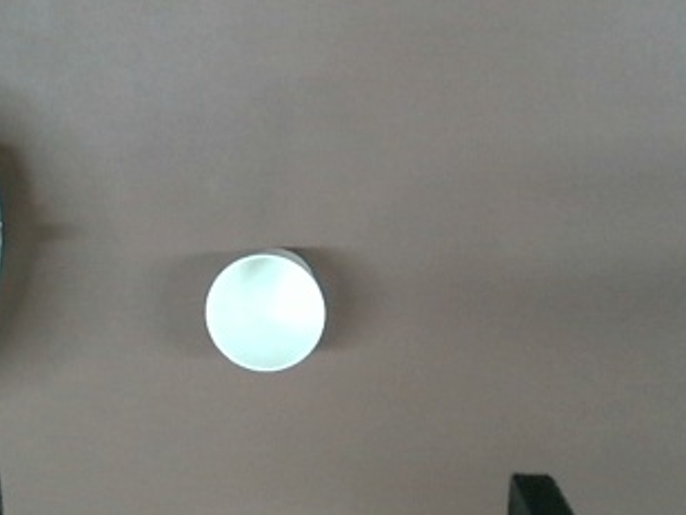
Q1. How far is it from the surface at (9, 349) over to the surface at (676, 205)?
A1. 50.6 cm or so.

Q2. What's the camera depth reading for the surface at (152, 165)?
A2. Maybe 62.5 cm.

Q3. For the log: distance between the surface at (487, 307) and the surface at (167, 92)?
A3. I get 28.2 cm.

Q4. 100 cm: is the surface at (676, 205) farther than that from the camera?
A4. No.

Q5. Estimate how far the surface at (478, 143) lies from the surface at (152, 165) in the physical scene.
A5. It's about 23.8 cm.

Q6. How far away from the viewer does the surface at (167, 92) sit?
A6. Roughly 61.5 cm from the viewpoint.

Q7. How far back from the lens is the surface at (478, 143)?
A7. I'd estimate 62.0 cm.

